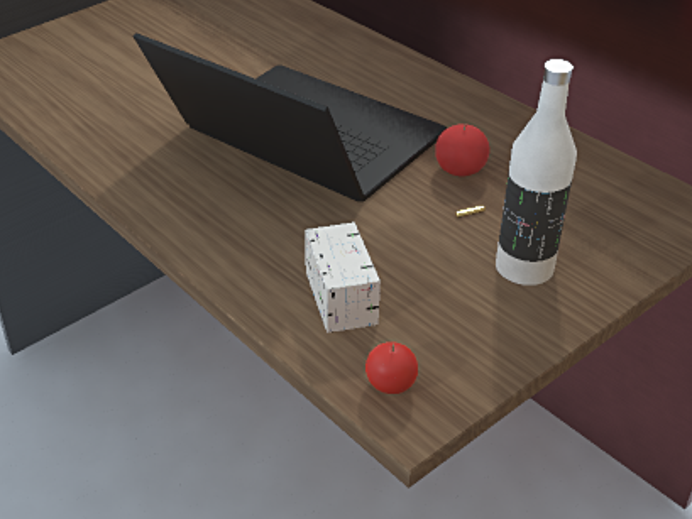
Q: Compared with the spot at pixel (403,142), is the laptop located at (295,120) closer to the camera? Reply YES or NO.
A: YES.
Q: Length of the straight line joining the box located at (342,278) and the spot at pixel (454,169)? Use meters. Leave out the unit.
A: 0.35
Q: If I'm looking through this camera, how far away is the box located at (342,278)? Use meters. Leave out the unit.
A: 1.20
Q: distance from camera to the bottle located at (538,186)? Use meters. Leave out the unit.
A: 1.21
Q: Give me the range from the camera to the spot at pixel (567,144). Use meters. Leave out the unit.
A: 1.19
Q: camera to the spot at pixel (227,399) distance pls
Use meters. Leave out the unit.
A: 2.17
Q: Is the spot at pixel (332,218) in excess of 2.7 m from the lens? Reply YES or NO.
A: NO.
